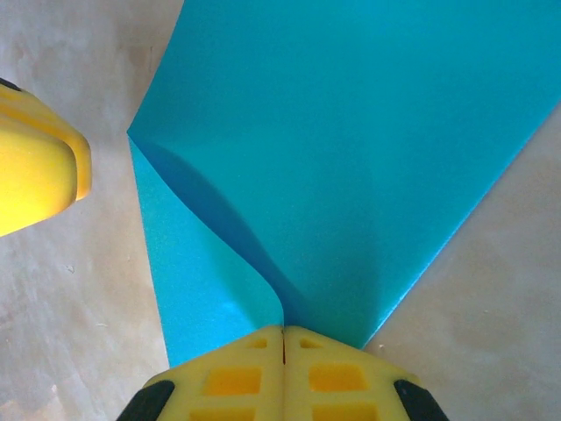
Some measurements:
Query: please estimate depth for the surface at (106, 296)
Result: 146 mm
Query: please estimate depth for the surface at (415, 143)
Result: 71 mm
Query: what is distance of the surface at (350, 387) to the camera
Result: 71 mm
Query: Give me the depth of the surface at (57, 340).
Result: 177 mm
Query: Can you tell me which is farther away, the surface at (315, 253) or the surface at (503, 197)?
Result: the surface at (315, 253)
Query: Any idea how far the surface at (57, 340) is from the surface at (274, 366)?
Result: 162 mm
